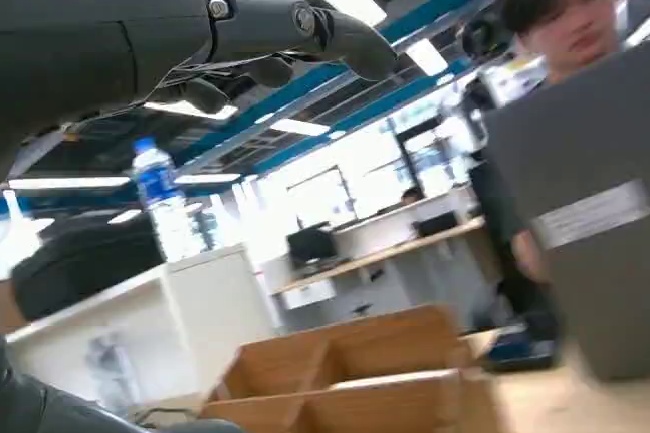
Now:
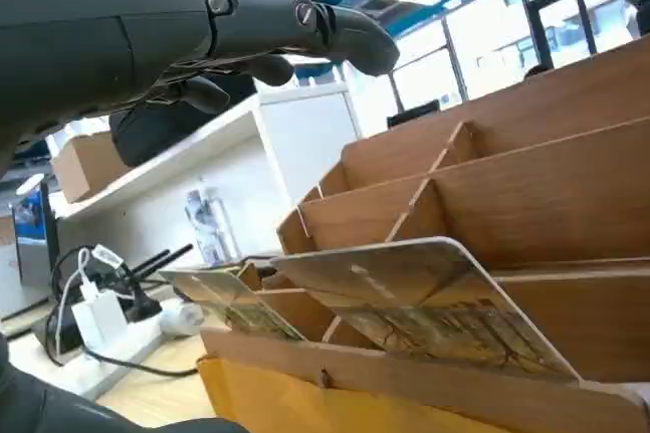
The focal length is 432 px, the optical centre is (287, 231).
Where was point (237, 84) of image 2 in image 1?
[144, 244]
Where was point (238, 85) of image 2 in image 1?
[145, 245]
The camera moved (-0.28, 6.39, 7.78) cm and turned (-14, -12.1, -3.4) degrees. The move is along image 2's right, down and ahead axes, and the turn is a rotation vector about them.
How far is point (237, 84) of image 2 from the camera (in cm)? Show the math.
In image 1: (144, 244)
Lens distortion: small
Corrected for the turn = (144, 244) rotated by (14, 12.1, 3.4) degrees = (241, 133)
Parallax in y = 133 − 84 = 49 px
Pixels from centre = 133 − 231 = -98 px
Depth = (focal length × move down − pixels from centre × move ahead) ÷ parallax = (432 × 6.39 − (-98) × 7.78) ÷ 49 = (2760.48 − (-762.44)) ÷ 49 = 3522.92 ÷ 49 = 71.9 cm
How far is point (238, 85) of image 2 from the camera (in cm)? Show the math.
In image 1: (145, 245)
Lens distortion: small
Corrected for the turn = (145, 245) rotated by (14, 12.1, 3.4) degrees = (242, 134)
Parallax in y = 134 − 85 = 49 px
Pixels from centre = 134 − 231 = -97 px
Depth = (focal length × move down − pixels from centre × move ahead) ÷ parallax = (432 × 6.39 − (-97) × 7.78) ÷ 49 = (2760.48 − (-754.66)) ÷ 49 = 3515.14 ÷ 49 = 71.7 cm
